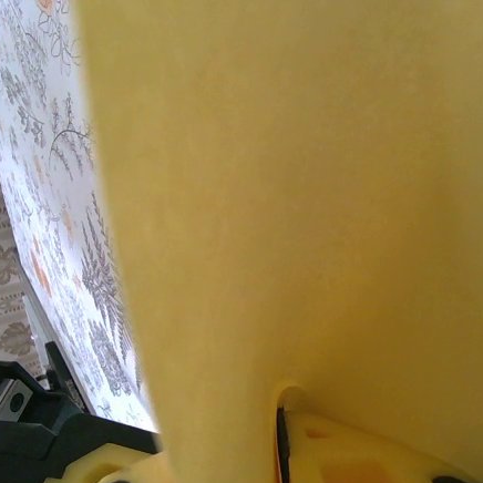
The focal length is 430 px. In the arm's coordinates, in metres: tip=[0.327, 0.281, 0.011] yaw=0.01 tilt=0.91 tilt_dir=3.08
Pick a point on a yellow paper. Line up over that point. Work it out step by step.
Yellow paper: pixel (366, 194)
Going straight down, the gripper lands at: (303, 417)
Gap right in the image ≈ 0.014 m
Gap up in the image ≈ 0.053 m
Image right, in the arm's axes = (cos(yaw), sin(yaw)) = (cos(0.01), sin(0.01)) = (1.000, 0.010)
Image up, in the arm's axes = (-sin(yaw), cos(yaw)) = (-0.010, 1.000)
Move = gap right * image right + gap up * image up = 0.014 * (1.000, 0.010) + 0.053 * (-0.010, 1.000) = (0.013, 0.053) m
New position = tip + move = (0.327, 0.281) + (0.013, 0.053) = (0.340, 0.334) m
Distance to move = sqrt(0.013^2 + 0.053^2) = 0.055 m
Lined up to begin with (within 0.02 m)? 0.055 >= 0.02, so no
